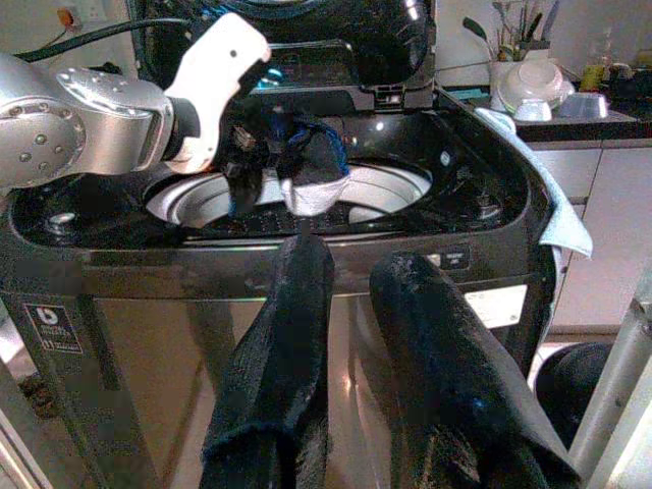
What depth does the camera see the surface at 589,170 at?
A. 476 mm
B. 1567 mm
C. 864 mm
C
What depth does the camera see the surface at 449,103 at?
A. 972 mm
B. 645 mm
B
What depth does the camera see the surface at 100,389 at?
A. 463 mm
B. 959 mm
A
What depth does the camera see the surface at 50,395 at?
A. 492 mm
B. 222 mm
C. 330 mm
A
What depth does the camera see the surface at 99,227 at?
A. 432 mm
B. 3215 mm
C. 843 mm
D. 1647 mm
A
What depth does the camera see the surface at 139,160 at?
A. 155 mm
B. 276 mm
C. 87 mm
B
